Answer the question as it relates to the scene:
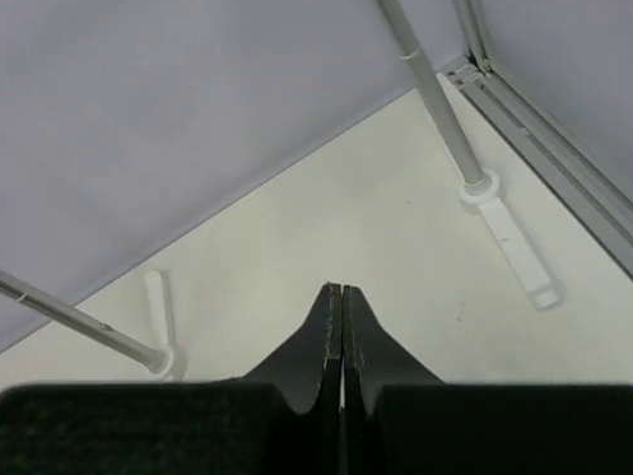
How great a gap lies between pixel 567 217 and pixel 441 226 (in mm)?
157

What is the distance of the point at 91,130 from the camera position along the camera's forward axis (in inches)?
29.72

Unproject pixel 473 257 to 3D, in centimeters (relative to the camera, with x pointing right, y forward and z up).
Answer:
(19.5, 61.1, -2.5)

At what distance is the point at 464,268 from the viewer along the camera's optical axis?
23.99 inches

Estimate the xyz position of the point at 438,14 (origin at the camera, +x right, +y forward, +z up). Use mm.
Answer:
(195, 776, 354)

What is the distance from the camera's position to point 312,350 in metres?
0.096

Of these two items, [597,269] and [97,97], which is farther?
[97,97]

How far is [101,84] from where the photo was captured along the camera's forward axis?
2.336 feet

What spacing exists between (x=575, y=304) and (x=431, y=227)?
0.210m

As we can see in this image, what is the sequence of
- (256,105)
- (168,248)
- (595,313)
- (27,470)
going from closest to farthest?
(27,470)
(595,313)
(256,105)
(168,248)

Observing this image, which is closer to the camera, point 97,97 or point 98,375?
point 97,97

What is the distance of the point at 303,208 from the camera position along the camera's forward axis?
0.805 metres

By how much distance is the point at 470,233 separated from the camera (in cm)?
63.0

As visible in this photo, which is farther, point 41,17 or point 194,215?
point 194,215

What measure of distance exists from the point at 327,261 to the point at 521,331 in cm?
28.9

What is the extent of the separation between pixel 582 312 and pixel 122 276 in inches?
30.31

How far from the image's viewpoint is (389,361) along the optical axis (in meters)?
0.089

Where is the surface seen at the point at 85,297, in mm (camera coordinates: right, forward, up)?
(-434, 967, -113)

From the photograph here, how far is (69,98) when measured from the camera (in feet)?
2.339

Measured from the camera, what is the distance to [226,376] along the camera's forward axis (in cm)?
70.3

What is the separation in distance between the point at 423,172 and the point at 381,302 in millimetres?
209

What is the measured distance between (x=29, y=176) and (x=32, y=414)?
2.821 ft

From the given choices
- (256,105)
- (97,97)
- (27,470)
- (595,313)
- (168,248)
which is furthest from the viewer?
(168,248)
